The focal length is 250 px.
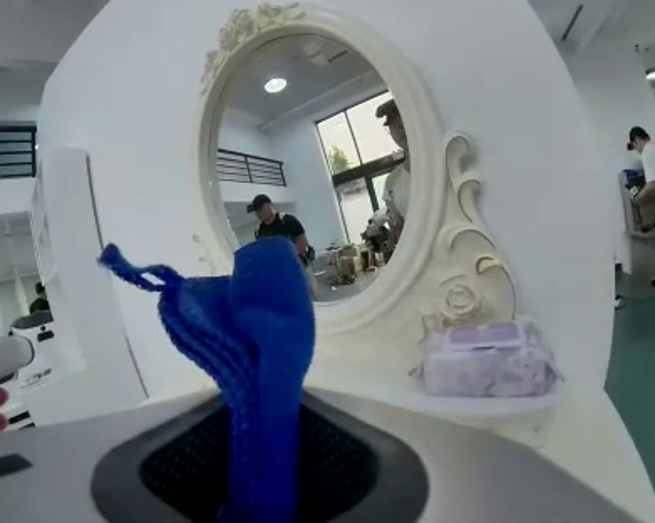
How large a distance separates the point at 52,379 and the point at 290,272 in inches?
57.60

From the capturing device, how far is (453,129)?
344 mm

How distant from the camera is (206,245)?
0.567 meters

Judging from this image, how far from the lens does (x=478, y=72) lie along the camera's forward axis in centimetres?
31.7

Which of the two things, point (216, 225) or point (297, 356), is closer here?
point (297, 356)

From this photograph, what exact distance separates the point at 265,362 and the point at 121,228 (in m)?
1.114

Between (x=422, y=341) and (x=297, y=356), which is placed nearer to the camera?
(x=297, y=356)

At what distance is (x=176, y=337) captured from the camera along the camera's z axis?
86 mm

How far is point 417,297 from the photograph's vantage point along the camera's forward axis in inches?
15.68

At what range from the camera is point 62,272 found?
2.511 ft

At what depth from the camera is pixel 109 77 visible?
27.51 inches

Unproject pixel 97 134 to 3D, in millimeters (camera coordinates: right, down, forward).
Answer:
(-1051, -615, 809)

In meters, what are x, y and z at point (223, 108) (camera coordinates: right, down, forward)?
(-0.237, -0.377, 0.521)

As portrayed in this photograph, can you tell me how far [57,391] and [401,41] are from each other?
166.3 cm

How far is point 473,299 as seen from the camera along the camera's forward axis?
0.356 m

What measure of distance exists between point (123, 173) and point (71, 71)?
4.497 ft

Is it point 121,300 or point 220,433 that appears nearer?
point 220,433

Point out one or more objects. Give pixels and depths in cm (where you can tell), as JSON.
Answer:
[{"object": "mirror", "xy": [310, 183]}, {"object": "cloth", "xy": [247, 372], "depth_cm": 8.2}]
